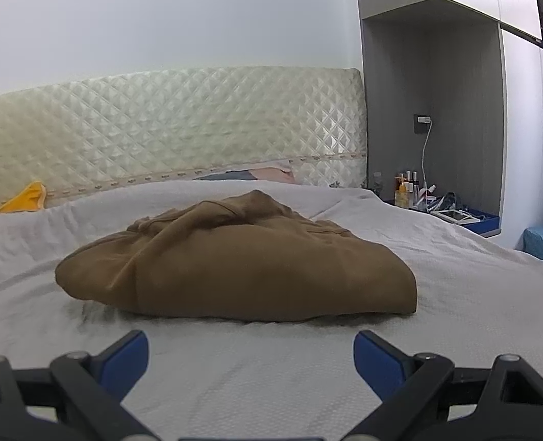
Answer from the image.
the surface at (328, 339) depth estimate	0.51m
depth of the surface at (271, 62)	1.32m
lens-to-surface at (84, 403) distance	0.06m
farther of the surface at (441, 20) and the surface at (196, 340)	the surface at (441, 20)
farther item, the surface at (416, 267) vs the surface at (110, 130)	the surface at (110, 130)
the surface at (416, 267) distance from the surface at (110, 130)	0.96m
